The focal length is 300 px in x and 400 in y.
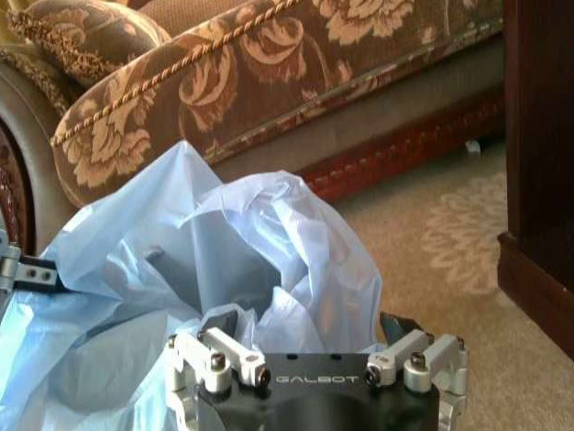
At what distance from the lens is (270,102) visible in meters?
0.644

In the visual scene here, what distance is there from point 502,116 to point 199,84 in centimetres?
75.1

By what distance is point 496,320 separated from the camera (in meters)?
0.448

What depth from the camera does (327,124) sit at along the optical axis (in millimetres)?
744

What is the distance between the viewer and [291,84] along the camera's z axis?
2.092 ft

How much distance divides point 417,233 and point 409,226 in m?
0.040

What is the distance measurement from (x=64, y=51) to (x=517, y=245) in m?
0.992

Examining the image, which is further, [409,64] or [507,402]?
[409,64]

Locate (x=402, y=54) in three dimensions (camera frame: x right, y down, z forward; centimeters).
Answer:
(24.4, -25.5, 62.7)

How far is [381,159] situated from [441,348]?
26.55 inches

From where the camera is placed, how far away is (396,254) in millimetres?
656

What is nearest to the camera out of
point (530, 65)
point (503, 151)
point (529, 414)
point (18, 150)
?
point (529, 414)

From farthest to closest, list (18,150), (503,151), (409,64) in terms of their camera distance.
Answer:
(503,151)
(18,150)
(409,64)

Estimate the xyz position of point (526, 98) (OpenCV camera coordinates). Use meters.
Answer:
(0.317, -0.116, 0.387)

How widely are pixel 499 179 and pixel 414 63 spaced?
32.8cm

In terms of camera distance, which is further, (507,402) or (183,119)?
(183,119)

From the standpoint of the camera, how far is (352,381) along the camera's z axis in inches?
4.78

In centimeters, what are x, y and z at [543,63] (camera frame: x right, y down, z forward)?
(32.9, -14.6, 37.6)

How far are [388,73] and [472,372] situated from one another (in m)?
0.459

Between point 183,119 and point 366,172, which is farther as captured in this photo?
point 366,172

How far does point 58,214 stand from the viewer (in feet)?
2.498

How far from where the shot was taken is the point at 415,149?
76.8cm

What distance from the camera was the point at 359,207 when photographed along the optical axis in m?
0.871
